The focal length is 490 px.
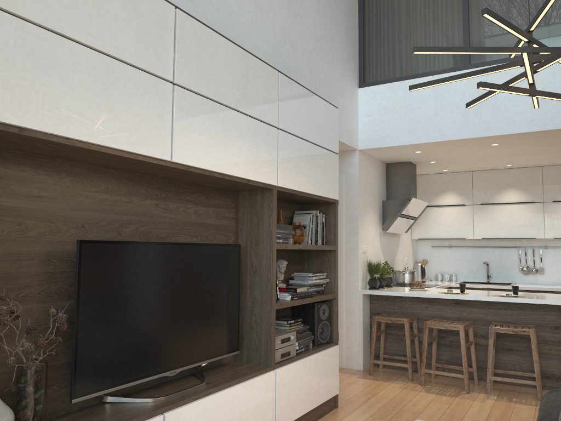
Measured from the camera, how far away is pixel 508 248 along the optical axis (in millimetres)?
6751

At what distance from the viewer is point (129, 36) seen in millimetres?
2149

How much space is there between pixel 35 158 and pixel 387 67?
165 inches

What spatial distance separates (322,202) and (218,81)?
5.42 ft

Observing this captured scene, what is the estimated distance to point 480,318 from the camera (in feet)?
15.9

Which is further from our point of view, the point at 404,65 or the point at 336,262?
the point at 404,65

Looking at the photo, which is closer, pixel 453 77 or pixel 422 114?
pixel 453 77

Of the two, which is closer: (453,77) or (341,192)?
(453,77)

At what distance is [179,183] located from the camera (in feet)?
9.47

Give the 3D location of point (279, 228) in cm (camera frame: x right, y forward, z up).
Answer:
(-1, 334, -13)

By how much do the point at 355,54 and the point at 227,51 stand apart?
3.02 metres

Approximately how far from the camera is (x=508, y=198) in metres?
6.51

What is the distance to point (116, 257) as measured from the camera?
2.30 metres

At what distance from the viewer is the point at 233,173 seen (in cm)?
279

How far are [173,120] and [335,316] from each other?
229cm

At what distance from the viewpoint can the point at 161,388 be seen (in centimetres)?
260

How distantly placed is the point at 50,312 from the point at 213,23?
2.14 metres

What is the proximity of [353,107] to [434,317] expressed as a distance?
2411 mm

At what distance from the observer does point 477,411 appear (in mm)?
3891

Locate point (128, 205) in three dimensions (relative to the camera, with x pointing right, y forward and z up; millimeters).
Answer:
(-795, 2540, 24)

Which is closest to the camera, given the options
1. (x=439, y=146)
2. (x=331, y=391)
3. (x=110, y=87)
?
(x=110, y=87)

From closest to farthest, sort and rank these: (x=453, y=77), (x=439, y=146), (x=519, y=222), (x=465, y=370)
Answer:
1. (x=453, y=77)
2. (x=465, y=370)
3. (x=439, y=146)
4. (x=519, y=222)

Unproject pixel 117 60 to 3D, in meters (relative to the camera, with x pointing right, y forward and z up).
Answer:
(-0.71, 2.11, 0.65)
